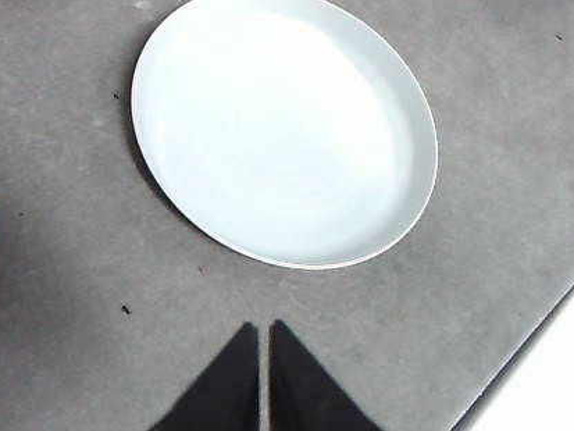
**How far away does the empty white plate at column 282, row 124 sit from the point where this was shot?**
Maybe 37.8cm.

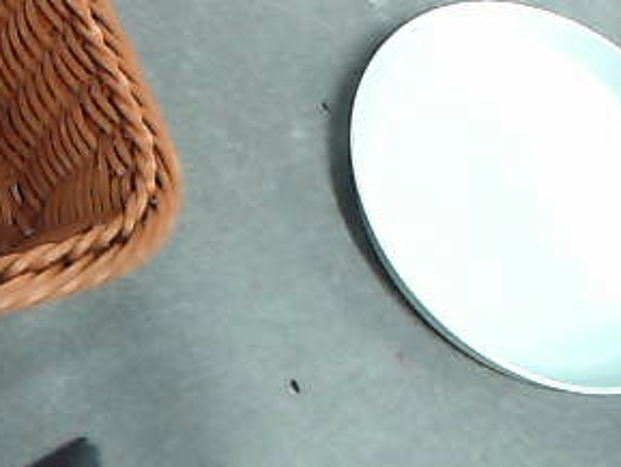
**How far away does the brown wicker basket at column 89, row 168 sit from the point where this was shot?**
Maybe 31.0cm.

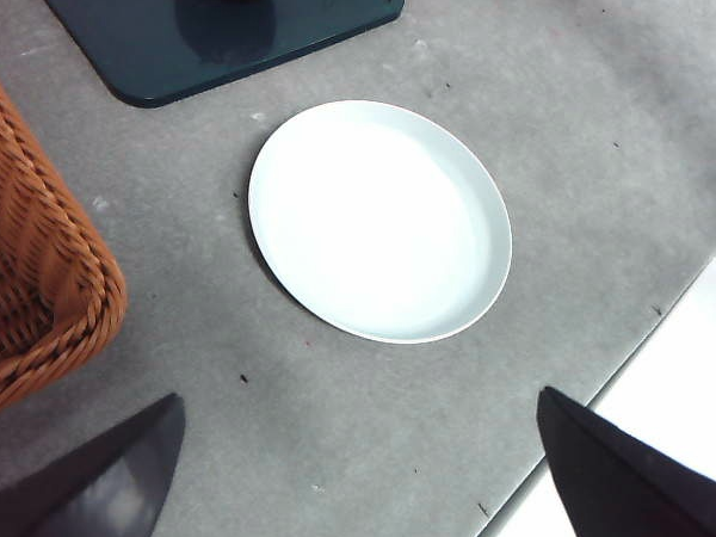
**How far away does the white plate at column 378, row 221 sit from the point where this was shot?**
Maybe 37.9cm.

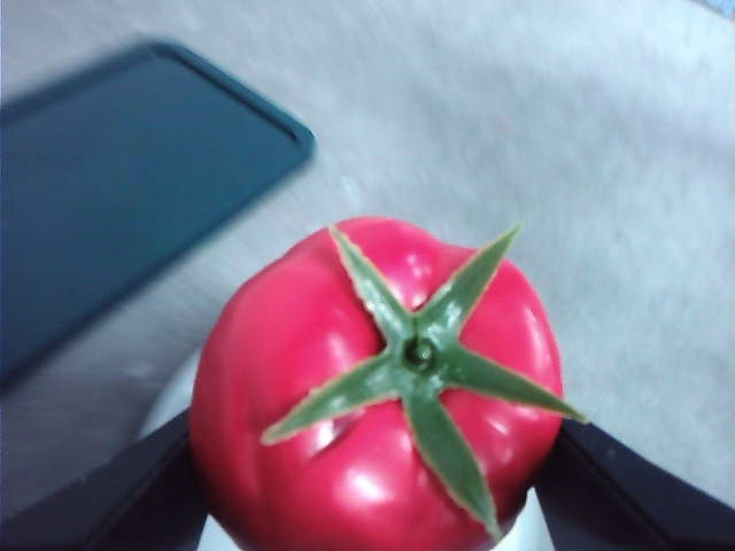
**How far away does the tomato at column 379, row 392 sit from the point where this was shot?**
Maybe 9.0cm.

